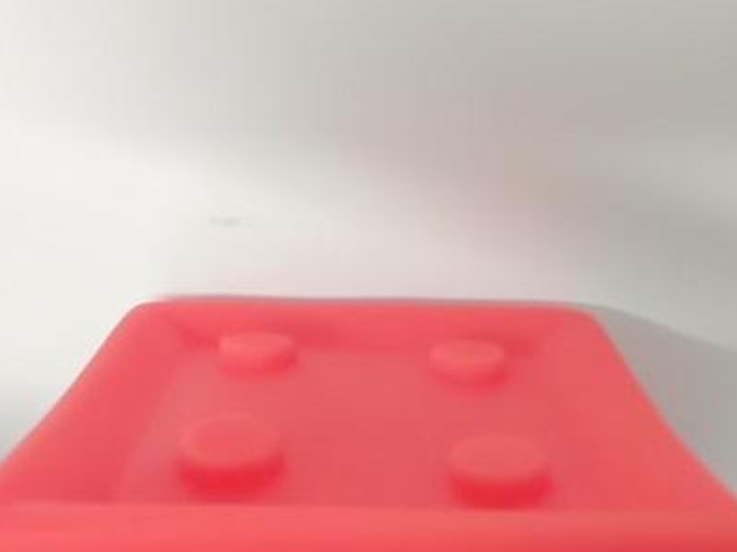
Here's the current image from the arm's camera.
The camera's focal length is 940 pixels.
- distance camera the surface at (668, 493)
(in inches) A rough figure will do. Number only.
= 3
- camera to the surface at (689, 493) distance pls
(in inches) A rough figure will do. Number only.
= 3
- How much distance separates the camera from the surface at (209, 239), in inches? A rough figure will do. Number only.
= 4
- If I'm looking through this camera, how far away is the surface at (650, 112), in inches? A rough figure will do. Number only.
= 4
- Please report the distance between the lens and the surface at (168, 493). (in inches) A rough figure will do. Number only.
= 3
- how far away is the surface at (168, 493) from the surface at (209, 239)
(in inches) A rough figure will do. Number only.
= 2
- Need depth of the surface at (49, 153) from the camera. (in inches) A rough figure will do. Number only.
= 4
